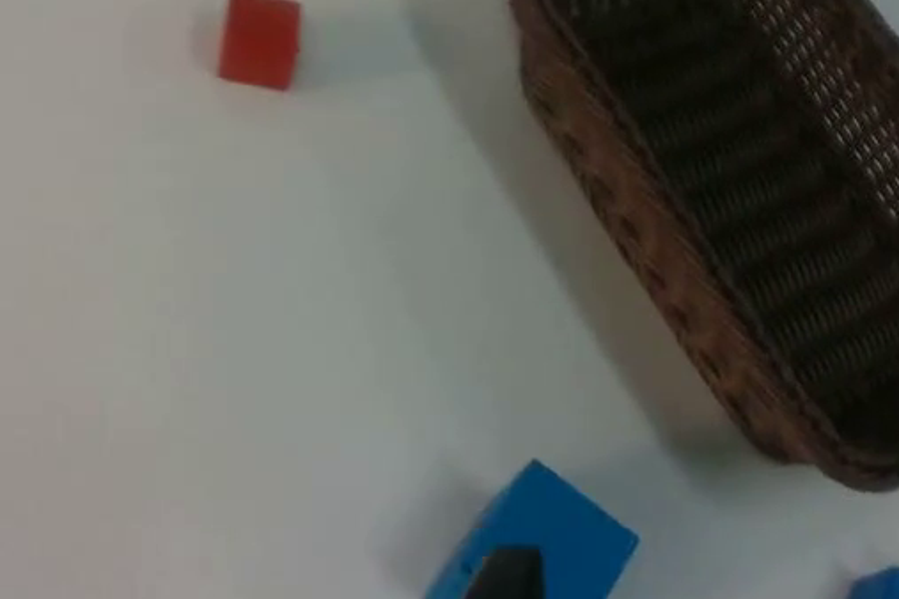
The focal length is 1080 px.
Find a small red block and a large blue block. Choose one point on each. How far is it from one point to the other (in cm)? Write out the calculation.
Small red block: at (261, 22), depth ≈ 44.6 cm
Large blue block: at (541, 513), depth ≈ 37.6 cm
Difference across the image ≈ 22.1 cm
Depth difference = 44.6 − 37.6 = 7.0 cm
Straight-line distance = √(difference across the image² + depth difference²) = √(22.1² + 7.0²) = 23.2 cm
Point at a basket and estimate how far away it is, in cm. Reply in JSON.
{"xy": [848, 273], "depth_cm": 53.5}
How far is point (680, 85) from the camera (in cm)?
55.3
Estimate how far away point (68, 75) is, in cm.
43.7
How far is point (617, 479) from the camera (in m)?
0.448
